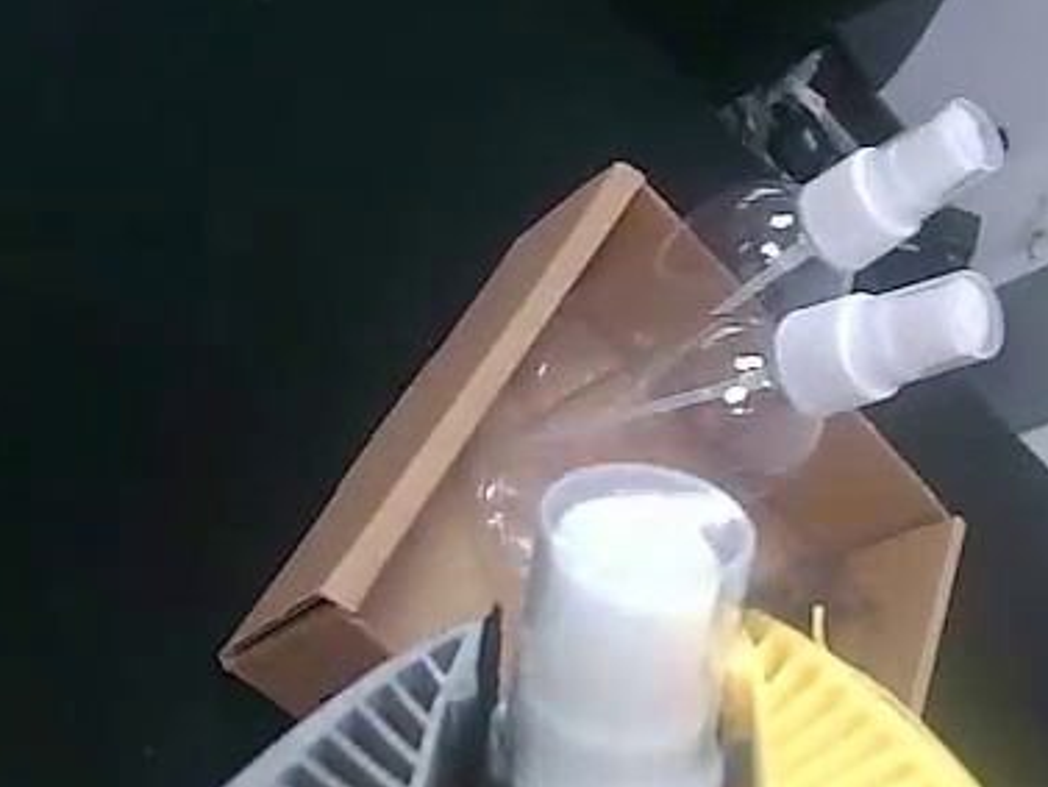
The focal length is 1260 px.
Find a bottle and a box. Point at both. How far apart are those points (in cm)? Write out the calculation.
Bottle: pixel (732, 410), depth ≈ 27.5 cm
Box: pixel (348, 577), depth ≈ 23.7 cm
Difference across the image ≈ 8.1 cm
Depth difference = 27.5 − 23.7 = 3.8 cm
Total distance = √(difference across the image² + depth difference²) = √(8.1² + 3.8²) = 8.9 cm
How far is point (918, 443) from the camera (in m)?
0.48
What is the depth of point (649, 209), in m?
0.33
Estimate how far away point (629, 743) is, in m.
0.12
